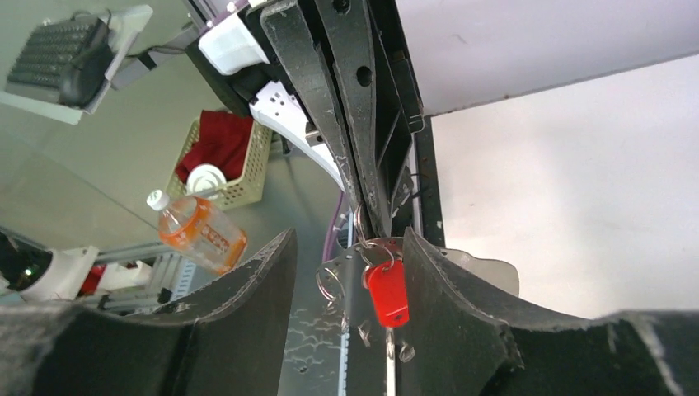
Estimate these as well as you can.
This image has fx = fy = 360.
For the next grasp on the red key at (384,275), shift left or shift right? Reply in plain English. The side of the gripper that the red key at (384,275) is on is the right.
